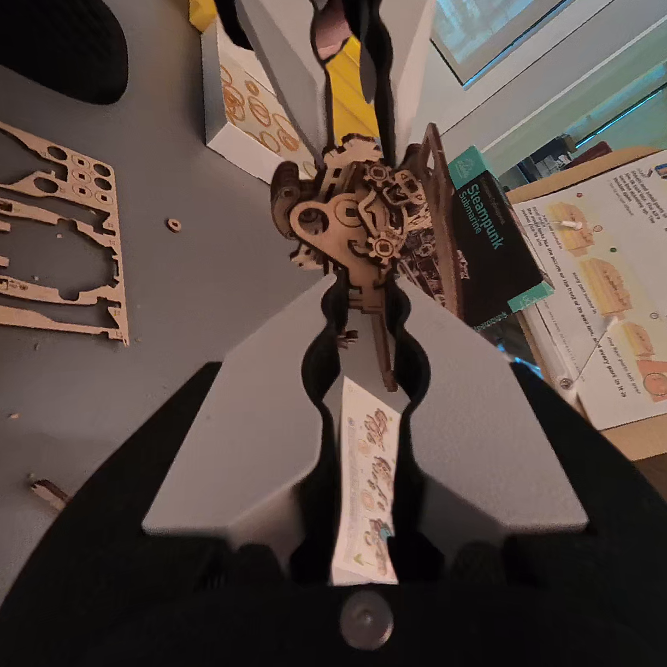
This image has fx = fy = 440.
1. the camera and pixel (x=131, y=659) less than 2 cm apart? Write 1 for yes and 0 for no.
0
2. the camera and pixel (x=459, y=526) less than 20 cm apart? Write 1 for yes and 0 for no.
1
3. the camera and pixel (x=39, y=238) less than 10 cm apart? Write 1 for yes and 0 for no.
0
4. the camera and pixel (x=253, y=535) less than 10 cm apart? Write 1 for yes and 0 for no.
1
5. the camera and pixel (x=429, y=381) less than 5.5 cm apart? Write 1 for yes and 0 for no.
0
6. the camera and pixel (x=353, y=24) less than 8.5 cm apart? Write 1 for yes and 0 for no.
0
